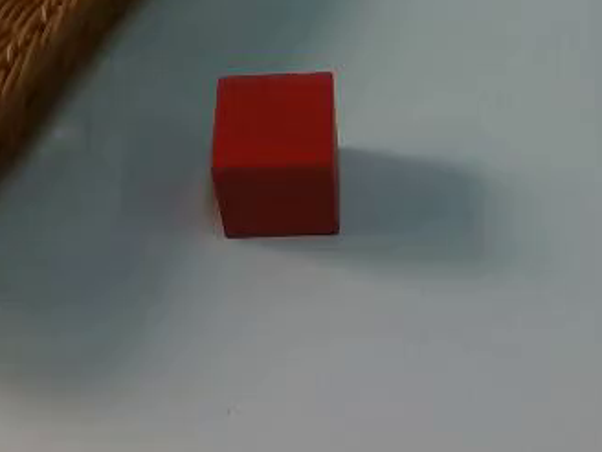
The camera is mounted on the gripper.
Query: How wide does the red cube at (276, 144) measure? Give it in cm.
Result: 4.9 cm
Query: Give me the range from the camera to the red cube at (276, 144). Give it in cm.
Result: 44.1 cm
